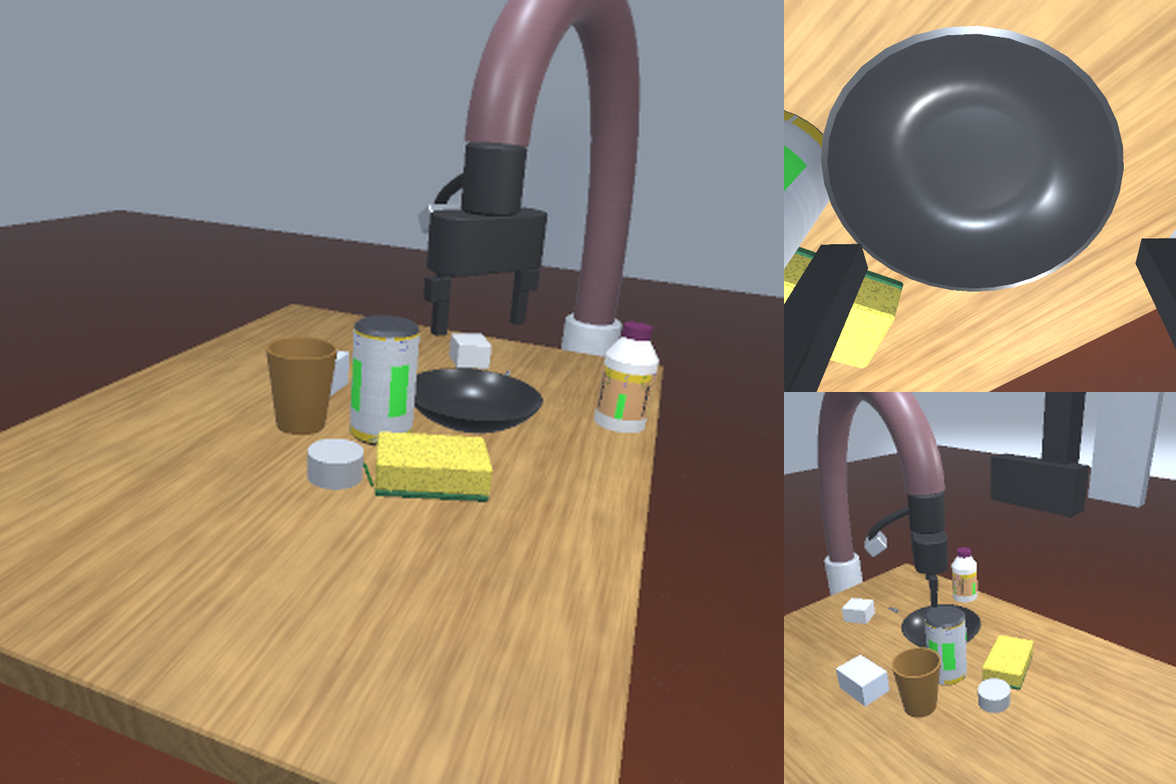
Input: How much distance separates the camera from the bowl at (971,158)? A rough figure will do.
Output: ~21 centimetres.
Input: How far off is the surface at (1066,57) from whoever took this picture? A rough figure will do.
Output: ~15 centimetres.
Input: What depth would a depth sensor at the camera report for the surface at (1102,313)? A rough figure will do.
Output: ~29 centimetres.
Input: Can you tell if the surface at (785,247) is more than 8 centimetres away from the camera?
Output: Yes.
Input: Please tell me the depth of the surface at (1087,113) as seen from the camera. A rough figure will do.
Output: ~18 centimetres.
Input: how far away is the surface at (1034,296) from the camera in this shot
A rough figure will do.
Output: ~28 centimetres.
Input: Depth reading at the surface at (910,388)? A rough figure will do.
Output: ~35 centimetres.
